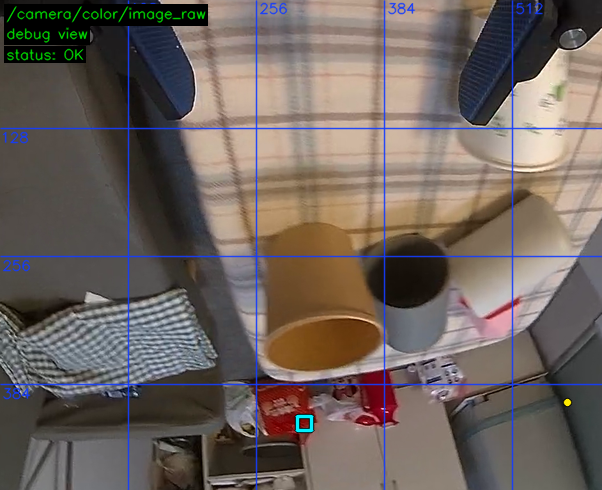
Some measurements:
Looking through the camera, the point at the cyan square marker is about one hundred sixty-three centimetres away.
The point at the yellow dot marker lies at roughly one hundred fifty-two centimetres from the camera.
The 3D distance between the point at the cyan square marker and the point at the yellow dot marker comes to one hundred thirty centimetres.
